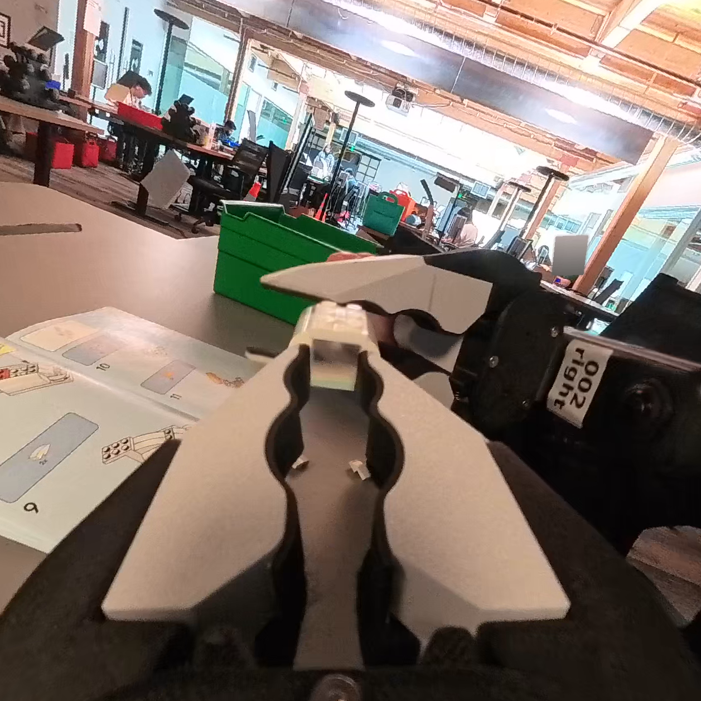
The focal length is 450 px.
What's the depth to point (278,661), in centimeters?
15.9 centimeters or so.
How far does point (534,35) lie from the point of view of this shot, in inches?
Depth: 216.3 inches.
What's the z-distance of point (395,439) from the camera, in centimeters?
9.6 centimeters or so.
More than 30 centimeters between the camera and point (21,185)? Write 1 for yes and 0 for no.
1
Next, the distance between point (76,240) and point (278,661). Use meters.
0.542 meters or so.
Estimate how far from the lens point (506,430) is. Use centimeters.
It's roughly 25.4 centimeters from the lens.
